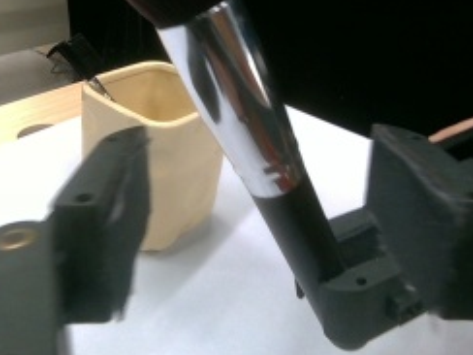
width across the silver ferrule: 1.8cm.
depth at the silver ferrule: 8.8cm.
